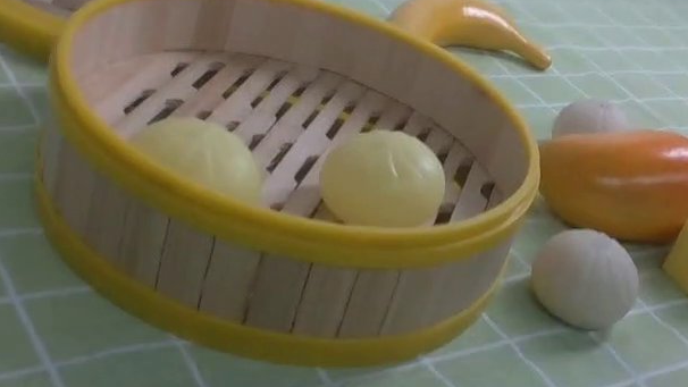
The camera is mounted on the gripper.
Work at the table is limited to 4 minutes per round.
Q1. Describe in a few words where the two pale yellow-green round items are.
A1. Inside the yellow-rimmed wooden steamer

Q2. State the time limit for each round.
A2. 4 minutes

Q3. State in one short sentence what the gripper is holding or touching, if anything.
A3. No gripper is visible, and nothing is seen being held or touched.

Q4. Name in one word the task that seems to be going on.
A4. Sorting

Q5. How far does point 60,190 lie from the point of view of this shot?
A5. 42.1 centimeters

Q6. distance from camera to the basket at 279,286?
A6. 38.7 centimeters

Q7. What distance is point 404,219 from the camera at?
A7. 43.6 centimeters

